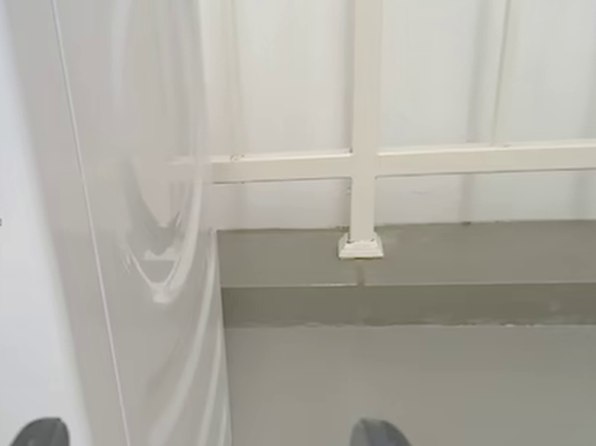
What's the range from the camera to pixel (532, 36)? Reply in plain English.
Maybe 110.7 centimetres.
What's the camera depth reading for pixel (501, 47)? Reply in plain English.
About 110.7 centimetres from the camera.
Is pixel (435, 13) more than 60 centimetres from where the picture was taken? Answer yes or no.
yes
In this picture, how far from the camera is pixel (26, 217)? Reply in plain English.
Close to 28.0 centimetres.
If you stretched a string from pixel (501, 47) straight to pixel (486, 346), how long would it be? Reply in plain English.
They're about 42.3 centimetres apart.
